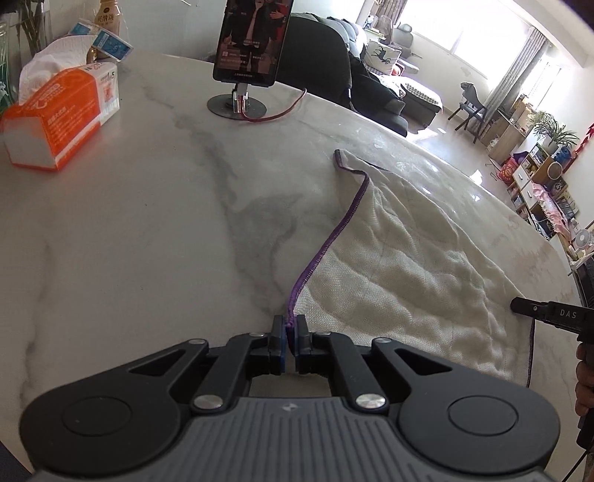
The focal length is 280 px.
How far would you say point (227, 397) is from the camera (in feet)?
0.201

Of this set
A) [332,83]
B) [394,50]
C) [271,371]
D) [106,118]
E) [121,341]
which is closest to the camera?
[271,371]

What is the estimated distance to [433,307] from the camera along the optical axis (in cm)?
22.5

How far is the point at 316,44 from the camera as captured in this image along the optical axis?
83.0 cm

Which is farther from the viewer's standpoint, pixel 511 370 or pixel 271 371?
pixel 511 370

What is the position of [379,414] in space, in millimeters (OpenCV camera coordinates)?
(21, 38, 55)

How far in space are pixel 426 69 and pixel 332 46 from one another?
4.050 meters

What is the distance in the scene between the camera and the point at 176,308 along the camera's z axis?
17.5 cm

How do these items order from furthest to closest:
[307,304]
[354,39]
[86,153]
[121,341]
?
[354,39]
[86,153]
[307,304]
[121,341]

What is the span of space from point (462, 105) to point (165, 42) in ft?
14.428

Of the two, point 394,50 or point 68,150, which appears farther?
point 394,50

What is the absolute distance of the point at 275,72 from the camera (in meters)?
0.297

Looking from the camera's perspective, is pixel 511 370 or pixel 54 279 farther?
pixel 511 370

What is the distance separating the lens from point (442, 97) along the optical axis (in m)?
3.521

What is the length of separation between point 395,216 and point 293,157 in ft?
0.445

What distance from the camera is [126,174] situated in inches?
8.99

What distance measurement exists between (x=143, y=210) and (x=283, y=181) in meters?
0.141

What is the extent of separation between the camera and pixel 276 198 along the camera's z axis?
0.261 m

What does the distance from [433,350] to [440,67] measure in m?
5.075

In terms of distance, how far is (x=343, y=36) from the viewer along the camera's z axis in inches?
62.59

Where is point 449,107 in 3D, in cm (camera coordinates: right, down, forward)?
(270.2, -250.5, 358.5)

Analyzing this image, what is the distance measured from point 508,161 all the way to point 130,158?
13.975 ft

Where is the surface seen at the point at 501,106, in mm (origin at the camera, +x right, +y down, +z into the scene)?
(3666, -2578, 3167)
